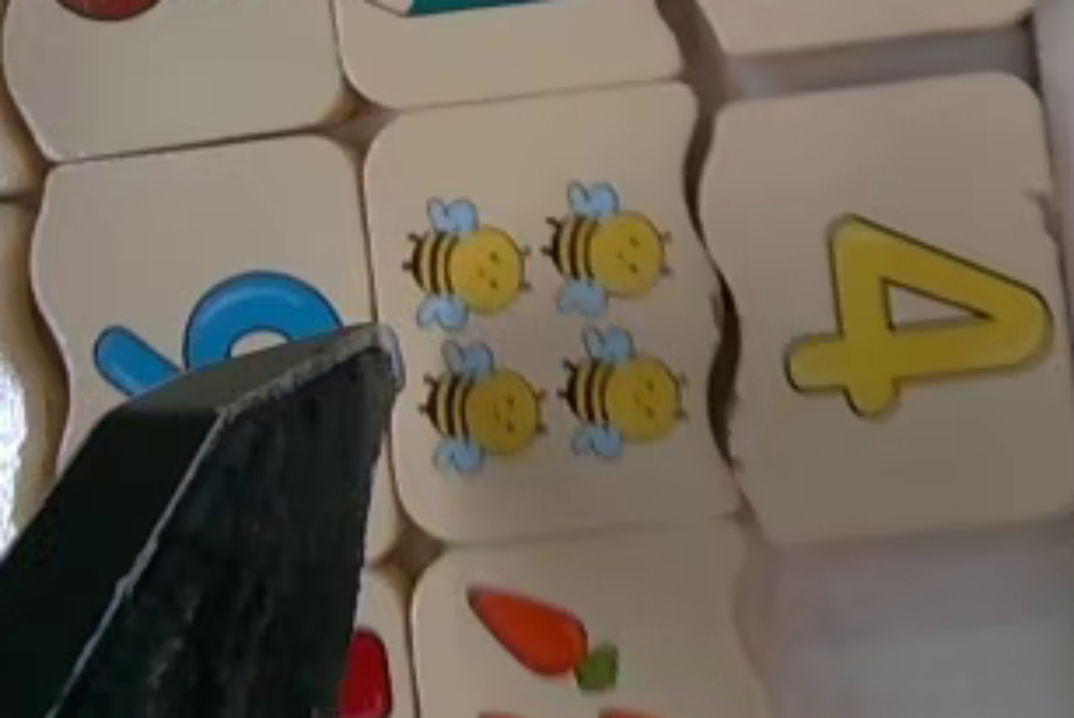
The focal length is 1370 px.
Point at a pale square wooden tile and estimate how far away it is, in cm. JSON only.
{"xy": [180, 260], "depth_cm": 11.0}
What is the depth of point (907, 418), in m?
0.108
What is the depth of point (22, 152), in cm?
11.1
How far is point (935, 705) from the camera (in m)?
0.111
